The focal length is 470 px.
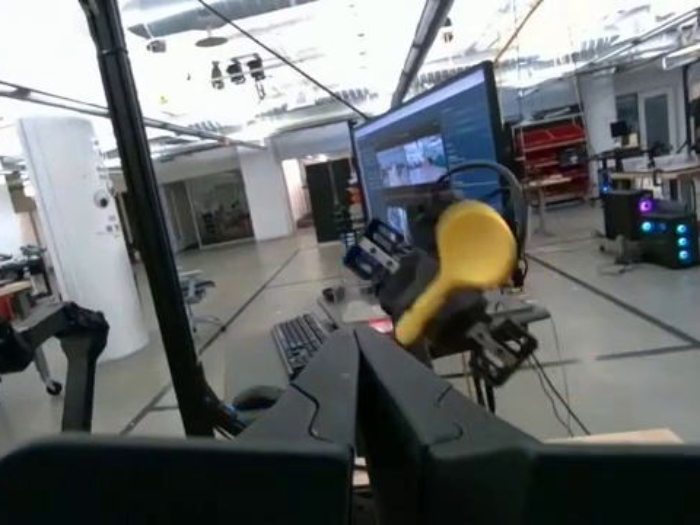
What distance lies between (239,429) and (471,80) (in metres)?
0.741

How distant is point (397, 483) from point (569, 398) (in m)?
2.929

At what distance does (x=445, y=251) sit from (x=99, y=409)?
367.6cm

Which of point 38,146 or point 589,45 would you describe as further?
point 589,45

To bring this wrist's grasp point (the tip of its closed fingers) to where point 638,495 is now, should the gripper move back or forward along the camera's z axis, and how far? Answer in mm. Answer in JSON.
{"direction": "back", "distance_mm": 73}

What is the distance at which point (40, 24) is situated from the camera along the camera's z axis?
10.960ft

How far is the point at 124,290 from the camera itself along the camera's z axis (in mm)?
4232

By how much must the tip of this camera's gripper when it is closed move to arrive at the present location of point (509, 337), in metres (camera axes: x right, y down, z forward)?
(0.139, 0.048, 0.321)

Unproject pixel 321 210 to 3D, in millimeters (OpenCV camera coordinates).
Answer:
(-369, -646, 5903)

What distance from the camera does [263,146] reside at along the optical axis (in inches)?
216.06

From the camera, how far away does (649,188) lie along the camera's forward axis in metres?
4.754

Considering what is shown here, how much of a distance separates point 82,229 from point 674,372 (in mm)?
4437

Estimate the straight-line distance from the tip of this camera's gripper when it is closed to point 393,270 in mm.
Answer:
338

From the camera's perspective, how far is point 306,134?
570.8 cm

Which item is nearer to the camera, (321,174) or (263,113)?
(263,113)

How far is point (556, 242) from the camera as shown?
5.927 meters

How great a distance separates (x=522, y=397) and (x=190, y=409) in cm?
244.4

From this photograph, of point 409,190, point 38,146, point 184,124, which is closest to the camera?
point 409,190

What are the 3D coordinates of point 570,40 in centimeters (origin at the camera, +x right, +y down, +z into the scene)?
(235.6, -238.8, 525.2)

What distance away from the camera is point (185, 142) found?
525.2 cm

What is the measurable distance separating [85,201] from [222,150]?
1859 mm

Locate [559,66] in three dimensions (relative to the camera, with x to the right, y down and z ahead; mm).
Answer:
(2277, -2150, 5355)

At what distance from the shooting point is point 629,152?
5.246m

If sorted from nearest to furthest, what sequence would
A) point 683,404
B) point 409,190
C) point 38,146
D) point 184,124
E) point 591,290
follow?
point 409,190 → point 683,404 → point 38,146 → point 591,290 → point 184,124

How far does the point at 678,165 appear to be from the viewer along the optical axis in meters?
4.630

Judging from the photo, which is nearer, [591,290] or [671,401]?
[671,401]

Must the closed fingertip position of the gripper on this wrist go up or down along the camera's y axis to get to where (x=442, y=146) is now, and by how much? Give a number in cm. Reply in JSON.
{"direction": "up", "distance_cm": 27.0}
